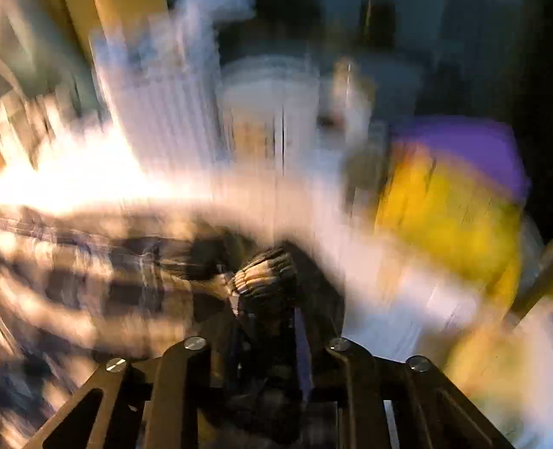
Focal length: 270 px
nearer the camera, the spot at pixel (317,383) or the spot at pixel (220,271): spot at pixel (317,383)
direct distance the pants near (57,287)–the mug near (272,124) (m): 0.226
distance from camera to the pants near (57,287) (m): 0.158
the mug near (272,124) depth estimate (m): 0.202
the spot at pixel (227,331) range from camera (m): 0.086
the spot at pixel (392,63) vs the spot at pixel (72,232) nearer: spot at pixel (72,232)
